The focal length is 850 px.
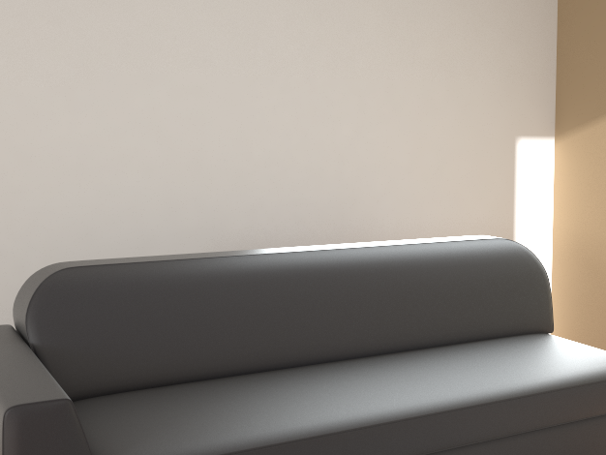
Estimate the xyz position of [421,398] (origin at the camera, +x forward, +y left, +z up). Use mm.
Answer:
(2625, -365, -522)

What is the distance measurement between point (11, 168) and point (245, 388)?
1.47 m

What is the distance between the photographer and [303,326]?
9.90 ft

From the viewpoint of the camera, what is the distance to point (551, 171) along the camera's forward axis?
482 centimetres

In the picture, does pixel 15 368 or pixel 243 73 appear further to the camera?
pixel 243 73

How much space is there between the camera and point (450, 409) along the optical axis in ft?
8.45

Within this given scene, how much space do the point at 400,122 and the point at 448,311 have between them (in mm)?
1350

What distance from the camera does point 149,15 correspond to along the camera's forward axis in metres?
3.70

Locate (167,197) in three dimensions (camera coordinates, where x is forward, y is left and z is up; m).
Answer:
(3.82, 0.59, 0.14)

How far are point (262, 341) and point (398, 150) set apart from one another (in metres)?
1.72

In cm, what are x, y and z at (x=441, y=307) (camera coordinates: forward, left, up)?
(329, -54, -31)

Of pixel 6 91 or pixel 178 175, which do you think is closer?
pixel 6 91

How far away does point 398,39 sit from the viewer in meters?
4.27

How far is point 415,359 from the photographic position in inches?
120

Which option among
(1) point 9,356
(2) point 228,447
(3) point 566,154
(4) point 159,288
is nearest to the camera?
(2) point 228,447

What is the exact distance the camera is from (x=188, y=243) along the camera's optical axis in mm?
3888

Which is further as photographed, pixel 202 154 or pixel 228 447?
pixel 202 154

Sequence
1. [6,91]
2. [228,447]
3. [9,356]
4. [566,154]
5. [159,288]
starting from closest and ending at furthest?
[228,447] → [9,356] → [159,288] → [6,91] → [566,154]

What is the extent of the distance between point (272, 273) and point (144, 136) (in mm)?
1058

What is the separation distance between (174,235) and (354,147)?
3.29 ft

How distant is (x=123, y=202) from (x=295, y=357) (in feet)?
3.96

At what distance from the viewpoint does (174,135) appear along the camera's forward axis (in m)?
3.81

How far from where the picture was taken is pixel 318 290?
3.10 meters
